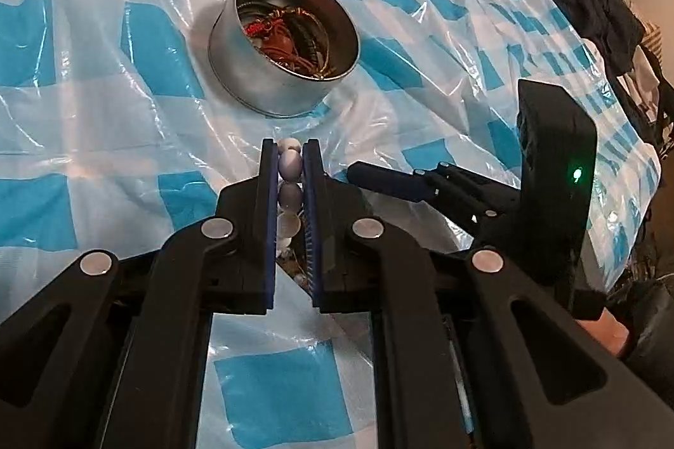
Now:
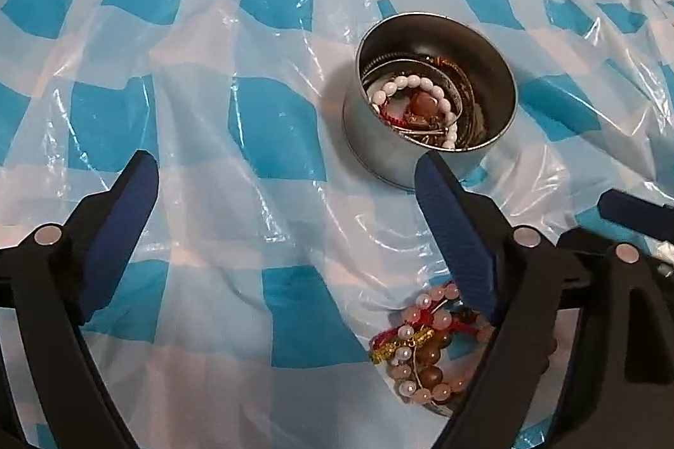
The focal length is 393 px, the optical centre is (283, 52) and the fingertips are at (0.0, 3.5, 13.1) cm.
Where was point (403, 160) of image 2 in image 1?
[267, 87]
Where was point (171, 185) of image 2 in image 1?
[66, 100]
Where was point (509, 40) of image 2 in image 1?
[350, 6]
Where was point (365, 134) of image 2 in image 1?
[231, 63]
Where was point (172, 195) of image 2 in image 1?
[68, 109]
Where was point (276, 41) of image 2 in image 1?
out of view
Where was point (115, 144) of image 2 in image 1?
[13, 58]
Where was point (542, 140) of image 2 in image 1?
[374, 88]
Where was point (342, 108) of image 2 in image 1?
[208, 41]
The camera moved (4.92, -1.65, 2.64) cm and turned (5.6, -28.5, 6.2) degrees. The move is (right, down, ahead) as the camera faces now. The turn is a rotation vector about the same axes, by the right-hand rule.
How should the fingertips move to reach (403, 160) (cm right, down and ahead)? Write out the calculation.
In image 1: (267, 87)
Lens distortion: too large to triangulate
Depth: about 18.9 cm
Right of the camera: about 6.2 cm
Down from the camera: about 5.5 cm
From the fingertips = (right, down, depth) - fingertips = (6.2, 5.5, 18.9) - (0.0, 3.5, 13.1) = (6.2, 2.0, 5.8) cm
Would the fingertips close on that exact spot? no
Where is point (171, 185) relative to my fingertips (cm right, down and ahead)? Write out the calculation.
In image 1: (66, 100)
Lens distortion: too large to triangulate
Depth: about 19.3 cm
Right of the camera: about -5.9 cm
Down from the camera: about 7.0 cm
From the fingertips = (right, down, depth) - fingertips = (-5.9, 7.0, 19.3) - (0.0, 3.5, 13.1) = (-5.9, 3.5, 6.2) cm
Would the fingertips close on that exact spot? no
